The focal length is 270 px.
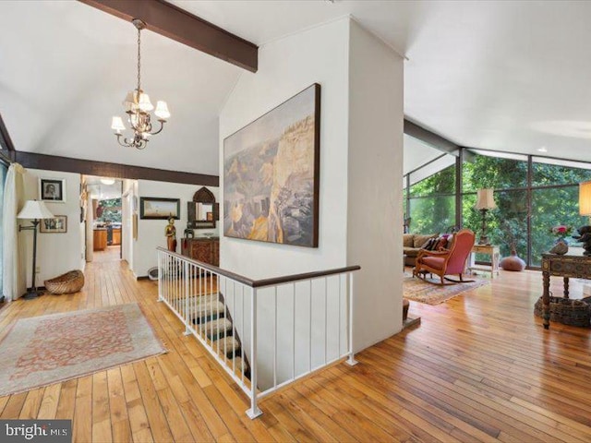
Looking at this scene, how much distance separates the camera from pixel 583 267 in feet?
8.77

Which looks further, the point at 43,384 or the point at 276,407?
the point at 43,384

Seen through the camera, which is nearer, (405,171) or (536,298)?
(536,298)

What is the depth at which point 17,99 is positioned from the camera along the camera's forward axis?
12.4 feet

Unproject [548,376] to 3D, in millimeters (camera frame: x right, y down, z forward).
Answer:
(1946, 1191, 2061)

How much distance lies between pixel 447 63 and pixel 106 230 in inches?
512

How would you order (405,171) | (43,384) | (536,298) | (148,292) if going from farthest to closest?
(405,171) → (148,292) → (536,298) → (43,384)

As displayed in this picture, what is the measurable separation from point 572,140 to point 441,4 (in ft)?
13.5

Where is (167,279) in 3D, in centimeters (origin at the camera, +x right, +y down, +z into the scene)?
(-197, 89, 413)

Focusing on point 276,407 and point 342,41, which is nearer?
point 276,407

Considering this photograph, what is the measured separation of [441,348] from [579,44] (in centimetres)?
280

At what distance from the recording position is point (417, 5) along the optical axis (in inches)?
85.1

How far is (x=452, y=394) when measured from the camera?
6.12 feet

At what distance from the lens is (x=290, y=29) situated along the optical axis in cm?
289

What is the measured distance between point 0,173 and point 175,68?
3337mm

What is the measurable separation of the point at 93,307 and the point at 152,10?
4038mm

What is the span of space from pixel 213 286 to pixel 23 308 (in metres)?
2.82

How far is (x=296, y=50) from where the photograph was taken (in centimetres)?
293

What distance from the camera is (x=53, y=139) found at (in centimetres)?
481

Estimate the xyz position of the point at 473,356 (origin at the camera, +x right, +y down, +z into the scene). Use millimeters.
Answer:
(1580, 1202, 2377)

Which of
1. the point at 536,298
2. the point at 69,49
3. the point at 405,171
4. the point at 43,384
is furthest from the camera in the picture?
the point at 405,171

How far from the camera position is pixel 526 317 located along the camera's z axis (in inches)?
130

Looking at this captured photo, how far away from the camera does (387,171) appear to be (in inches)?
109
